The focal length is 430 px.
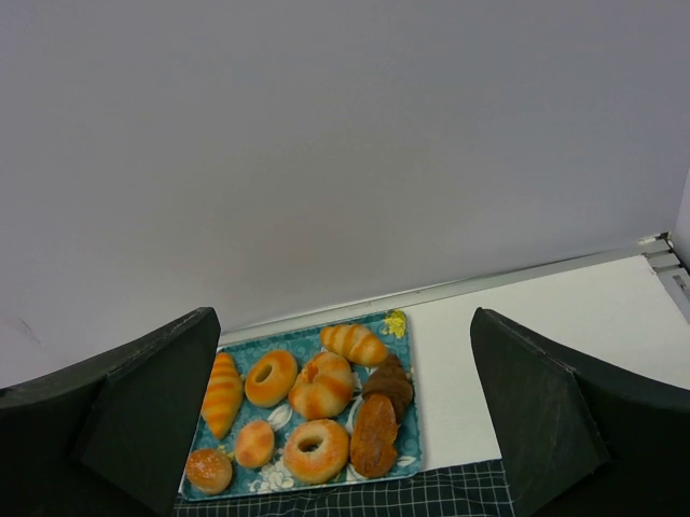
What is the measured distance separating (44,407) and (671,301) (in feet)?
2.306

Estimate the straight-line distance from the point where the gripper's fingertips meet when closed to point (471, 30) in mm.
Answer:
419

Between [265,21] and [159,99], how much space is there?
16.6 centimetres

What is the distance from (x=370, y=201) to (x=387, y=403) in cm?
28.0

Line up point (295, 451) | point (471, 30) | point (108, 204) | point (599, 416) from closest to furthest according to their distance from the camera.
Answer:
1. point (599, 416)
2. point (471, 30)
3. point (295, 451)
4. point (108, 204)

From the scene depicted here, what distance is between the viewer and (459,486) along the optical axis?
20.07 inches

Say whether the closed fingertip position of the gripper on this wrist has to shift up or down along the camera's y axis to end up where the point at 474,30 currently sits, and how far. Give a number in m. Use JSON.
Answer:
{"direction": "up", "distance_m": 0.261}

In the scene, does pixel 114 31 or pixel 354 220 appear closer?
pixel 114 31

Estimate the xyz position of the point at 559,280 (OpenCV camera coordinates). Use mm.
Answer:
(335, 37, 649)

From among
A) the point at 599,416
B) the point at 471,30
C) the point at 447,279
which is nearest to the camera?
the point at 599,416

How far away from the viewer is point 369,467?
542 mm

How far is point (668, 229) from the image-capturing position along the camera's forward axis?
2.089 feet

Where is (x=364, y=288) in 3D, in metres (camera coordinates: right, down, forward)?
(0.041, 0.055, 0.744)

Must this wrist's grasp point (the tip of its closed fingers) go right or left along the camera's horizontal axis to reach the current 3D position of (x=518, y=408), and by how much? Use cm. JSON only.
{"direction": "right", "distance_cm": 4.4}

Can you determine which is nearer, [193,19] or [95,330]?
[193,19]

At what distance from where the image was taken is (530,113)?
1.679 feet

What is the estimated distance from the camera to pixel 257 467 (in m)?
0.628

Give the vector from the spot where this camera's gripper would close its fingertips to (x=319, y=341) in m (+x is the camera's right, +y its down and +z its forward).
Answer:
(-0.038, 0.128, 0.593)

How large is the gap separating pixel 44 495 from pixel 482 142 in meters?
0.557

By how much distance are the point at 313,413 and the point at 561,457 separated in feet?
1.892

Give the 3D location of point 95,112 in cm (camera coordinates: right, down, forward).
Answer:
(-30.8, -18.1, 52.6)

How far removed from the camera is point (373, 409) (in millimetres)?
566

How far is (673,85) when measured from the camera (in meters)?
0.483

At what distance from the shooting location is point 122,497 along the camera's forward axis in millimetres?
90

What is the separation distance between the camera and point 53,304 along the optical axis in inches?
31.45

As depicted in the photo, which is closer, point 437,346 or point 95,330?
point 437,346

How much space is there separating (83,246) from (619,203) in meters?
0.827
